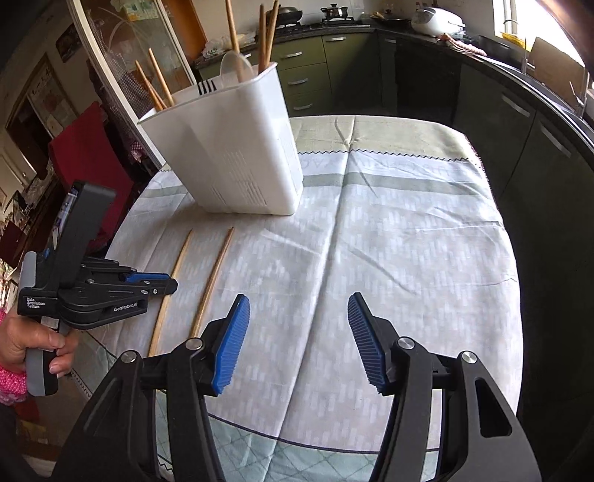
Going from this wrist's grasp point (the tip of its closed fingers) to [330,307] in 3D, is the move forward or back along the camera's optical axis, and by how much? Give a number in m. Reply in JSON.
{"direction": "forward", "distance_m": 0.065}

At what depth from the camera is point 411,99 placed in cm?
101.7

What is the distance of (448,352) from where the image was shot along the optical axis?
14.6cm

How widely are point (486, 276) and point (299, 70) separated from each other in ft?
5.454

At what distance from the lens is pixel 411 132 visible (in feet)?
1.004

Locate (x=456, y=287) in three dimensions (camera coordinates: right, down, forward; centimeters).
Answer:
(15.1, 4.0, 17.3)

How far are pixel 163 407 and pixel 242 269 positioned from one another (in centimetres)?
18.3

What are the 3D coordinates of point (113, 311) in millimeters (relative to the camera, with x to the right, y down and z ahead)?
(-140, 51, 129)

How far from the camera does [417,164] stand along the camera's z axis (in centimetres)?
26.4

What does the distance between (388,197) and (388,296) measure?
118 millimetres

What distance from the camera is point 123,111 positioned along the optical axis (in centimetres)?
56.3

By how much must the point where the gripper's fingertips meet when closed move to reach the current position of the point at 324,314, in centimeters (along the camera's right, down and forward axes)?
(2.5, 2.4, 6.3)

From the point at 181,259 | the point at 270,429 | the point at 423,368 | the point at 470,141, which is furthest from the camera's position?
the point at 470,141

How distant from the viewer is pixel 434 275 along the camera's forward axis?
0.185 m

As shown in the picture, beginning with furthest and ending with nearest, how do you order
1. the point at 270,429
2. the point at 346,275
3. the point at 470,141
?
1. the point at 470,141
2. the point at 346,275
3. the point at 270,429

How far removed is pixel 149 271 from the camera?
0.267m

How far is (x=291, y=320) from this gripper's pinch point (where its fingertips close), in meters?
0.074

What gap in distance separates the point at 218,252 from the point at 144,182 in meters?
2.254

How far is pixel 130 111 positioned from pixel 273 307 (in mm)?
913

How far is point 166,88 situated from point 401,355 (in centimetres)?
30.9

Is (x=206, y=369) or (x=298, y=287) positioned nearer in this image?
(x=206, y=369)

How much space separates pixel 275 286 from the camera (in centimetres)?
21.8

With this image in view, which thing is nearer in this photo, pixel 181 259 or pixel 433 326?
pixel 433 326

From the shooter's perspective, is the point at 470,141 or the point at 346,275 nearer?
the point at 346,275

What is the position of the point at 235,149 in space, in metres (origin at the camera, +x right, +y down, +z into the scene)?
(-0.052, -0.084, 0.184)

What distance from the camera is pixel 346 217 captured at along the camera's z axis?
0.242 meters

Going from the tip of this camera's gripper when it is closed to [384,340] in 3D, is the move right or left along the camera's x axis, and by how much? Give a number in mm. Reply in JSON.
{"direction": "right", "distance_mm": 34}
